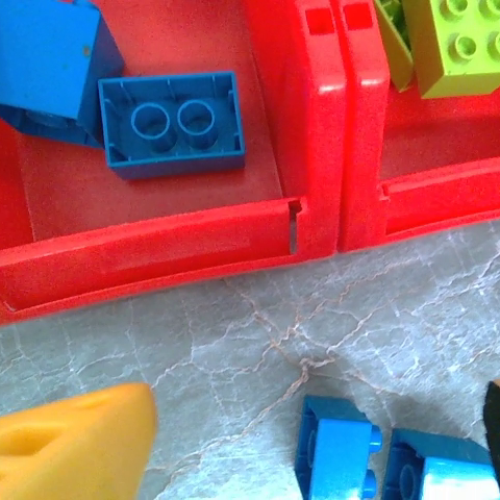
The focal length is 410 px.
1. Suppose I rotate this shot 90° counterclockwise to make it portrait. Will the lime-green brick at <465, 44> sit higher or lower in the frame than the blue studded plastic brick at <168, 125>?
Higher.
2. Moving the blue studded plastic brick at <168, 125> which way, right or left, would make it less off-centre in the picture?
Right.
3. Suppose the lime-green brick at <465, 44> and a cup placed at the exact middle of the image trade positions. Which way does the lime-green brick at <465, 44> travel, right or left?
Left.
4. Which half of the photo would a careless crop have to discard to lose the blue lego at <338, 436>, left or right?
Right.
5. If one arm comes in from the left edge of the photo and another from the right, which arm is nearer to the blue lego at <338, 436>, left or right?
Right.
